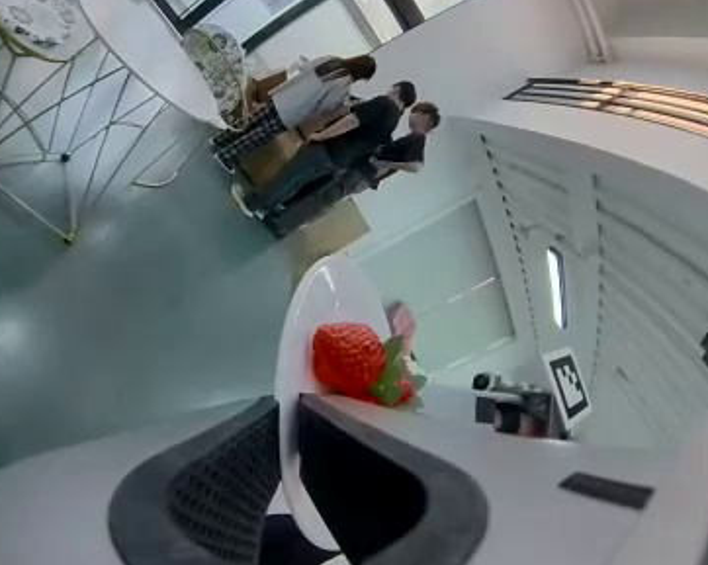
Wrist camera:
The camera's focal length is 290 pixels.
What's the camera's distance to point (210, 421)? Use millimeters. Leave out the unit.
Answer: 81
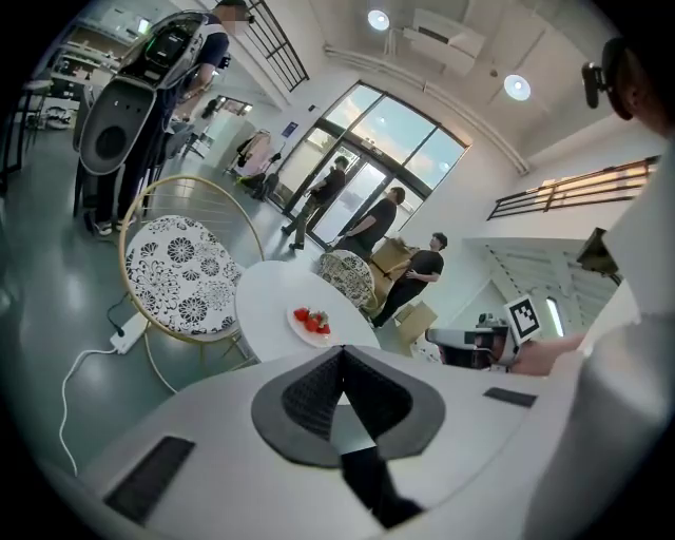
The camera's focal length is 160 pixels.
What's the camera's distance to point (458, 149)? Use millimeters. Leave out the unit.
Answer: 2871
